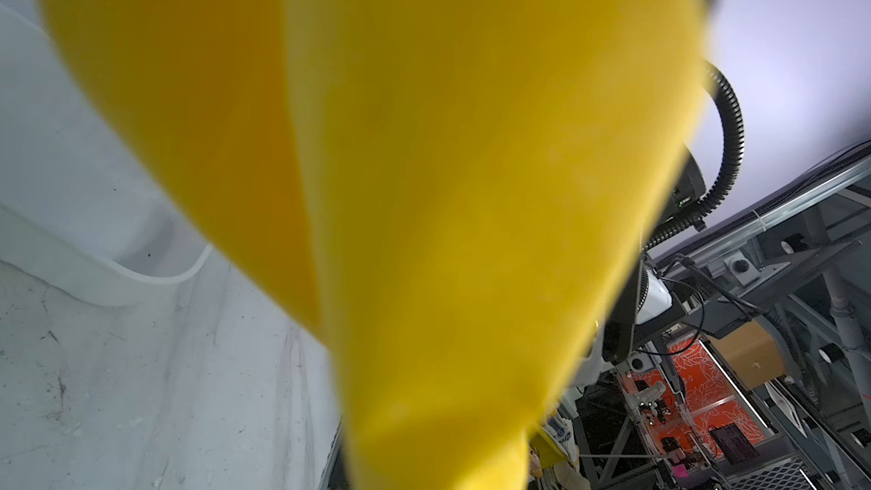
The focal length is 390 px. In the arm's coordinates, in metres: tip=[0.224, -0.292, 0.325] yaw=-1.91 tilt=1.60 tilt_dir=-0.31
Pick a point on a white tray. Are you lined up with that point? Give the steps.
White tray: at (43, 258)
Going straight down, the gripper lands: below the picture
Error right in the picture ≈ -0.147 m
Error up in the picture ≈ 0.190 m
Picture right, in the arm's axes = (cos(yaw), sin(yaw)) = (cos(-1.91), sin(-1.91)) = (-0.333, -0.943)
Picture up, in the arm's axes = (-sin(yaw), cos(yaw)) = (0.943, -0.333)
Move = error right × picture right + error up × picture up = -0.147 × (-0.333, -0.943) + 0.190 × (0.943, -0.333) = (0.228, 0.075) m
New position = tip + move = (0.224, -0.292) + (0.228, 0.075) = (0.452, -0.217) m
Length of the move = √(0.228² + 0.075²) = 0.240 m
Lined up (within 0.02 m)? 0.240 ≥ 0.02, so no
